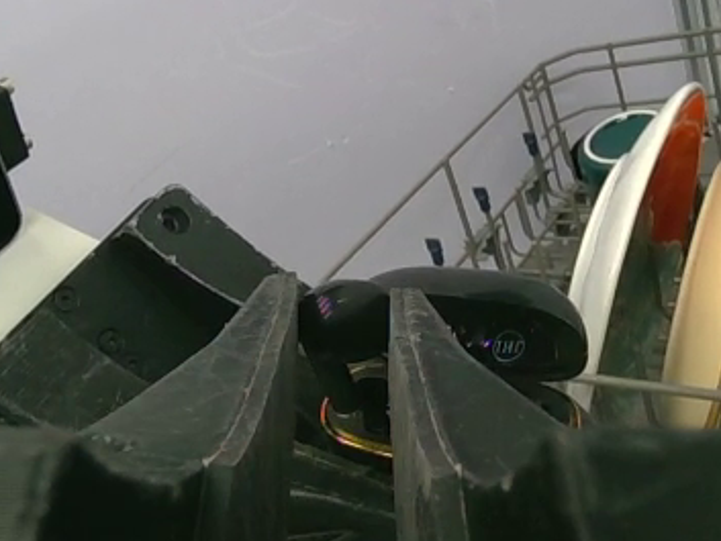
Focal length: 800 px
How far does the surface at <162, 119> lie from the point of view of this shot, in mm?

626mm.

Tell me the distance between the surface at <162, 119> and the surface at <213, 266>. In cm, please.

45.8cm.

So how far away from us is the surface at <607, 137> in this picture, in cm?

63.2cm.

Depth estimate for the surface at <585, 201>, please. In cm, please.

74.7cm.

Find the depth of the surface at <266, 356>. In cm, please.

11.0cm.

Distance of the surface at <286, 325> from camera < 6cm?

No.

